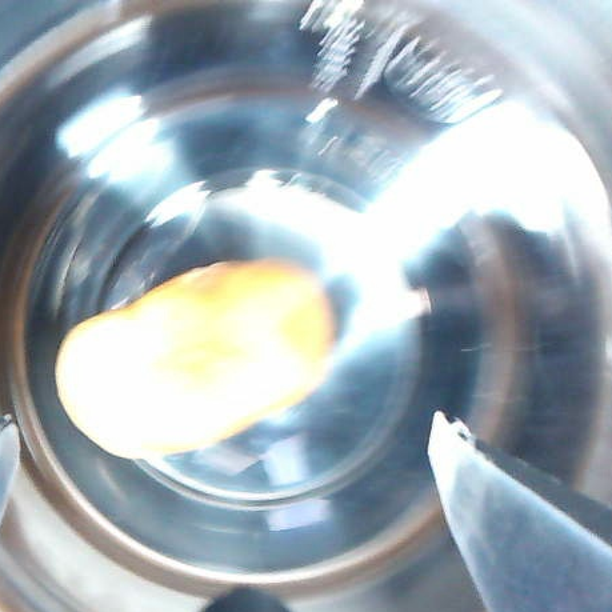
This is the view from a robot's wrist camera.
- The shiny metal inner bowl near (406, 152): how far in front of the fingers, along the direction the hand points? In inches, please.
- About 4.1 in
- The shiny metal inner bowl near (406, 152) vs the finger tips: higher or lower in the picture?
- Higher
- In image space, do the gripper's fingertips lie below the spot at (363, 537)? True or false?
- False
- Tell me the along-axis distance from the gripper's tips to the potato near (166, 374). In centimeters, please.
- About 5.1 cm
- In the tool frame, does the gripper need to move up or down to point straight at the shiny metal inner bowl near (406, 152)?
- Up
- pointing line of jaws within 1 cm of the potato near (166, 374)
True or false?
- False
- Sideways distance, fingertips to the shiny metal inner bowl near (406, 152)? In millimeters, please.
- Right 60 mm
